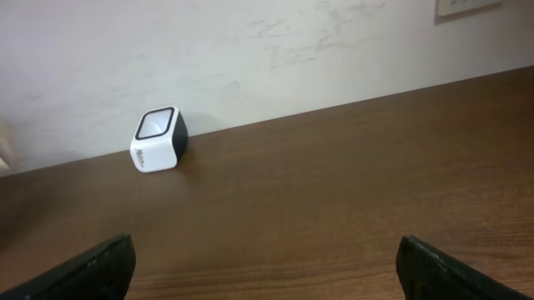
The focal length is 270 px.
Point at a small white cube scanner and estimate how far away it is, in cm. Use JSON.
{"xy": [158, 145], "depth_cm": 51.0}
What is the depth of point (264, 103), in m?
0.610
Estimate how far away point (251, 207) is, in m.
0.377
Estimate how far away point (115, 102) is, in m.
0.616
